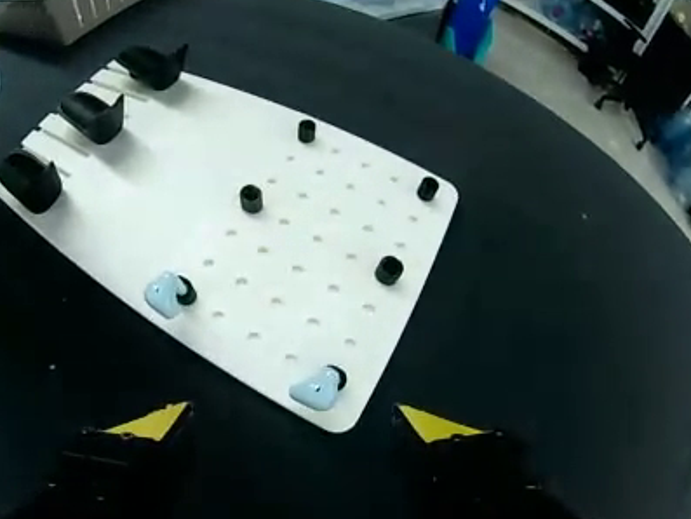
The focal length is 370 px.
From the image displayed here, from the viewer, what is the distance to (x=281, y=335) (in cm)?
16.7

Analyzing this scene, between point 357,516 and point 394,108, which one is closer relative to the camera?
point 357,516

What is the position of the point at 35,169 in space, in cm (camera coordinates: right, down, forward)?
(-17.3, -5.4, 15.0)

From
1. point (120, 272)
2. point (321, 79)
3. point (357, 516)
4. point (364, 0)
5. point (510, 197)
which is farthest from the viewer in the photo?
point (364, 0)

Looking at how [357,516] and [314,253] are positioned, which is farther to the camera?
[314,253]

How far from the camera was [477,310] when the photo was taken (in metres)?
0.197

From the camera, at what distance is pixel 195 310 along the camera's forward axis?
0.540 feet

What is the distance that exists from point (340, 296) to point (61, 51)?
1.285 feet

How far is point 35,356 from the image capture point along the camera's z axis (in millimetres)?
142

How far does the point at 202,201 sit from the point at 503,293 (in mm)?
182

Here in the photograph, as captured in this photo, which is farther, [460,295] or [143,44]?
[143,44]

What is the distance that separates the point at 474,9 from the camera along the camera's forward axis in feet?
3.039

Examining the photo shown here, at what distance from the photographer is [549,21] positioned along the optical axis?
2052 mm

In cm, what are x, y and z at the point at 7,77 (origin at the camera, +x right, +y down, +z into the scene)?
(-35.9, -21.1, 23.6)

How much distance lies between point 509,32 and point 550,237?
104.34 inches

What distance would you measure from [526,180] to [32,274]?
34.4 cm

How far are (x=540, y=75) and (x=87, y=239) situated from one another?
244.0cm

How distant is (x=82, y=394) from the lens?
5.54 inches

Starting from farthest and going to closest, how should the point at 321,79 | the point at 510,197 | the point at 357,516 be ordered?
1. the point at 321,79
2. the point at 510,197
3. the point at 357,516

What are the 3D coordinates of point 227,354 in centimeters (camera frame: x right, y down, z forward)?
(-5.4, 4.4, 15.9)

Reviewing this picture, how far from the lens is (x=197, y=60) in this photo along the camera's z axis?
0.260 meters

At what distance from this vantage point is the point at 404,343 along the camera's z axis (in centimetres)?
18.2

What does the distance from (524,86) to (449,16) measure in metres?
1.002
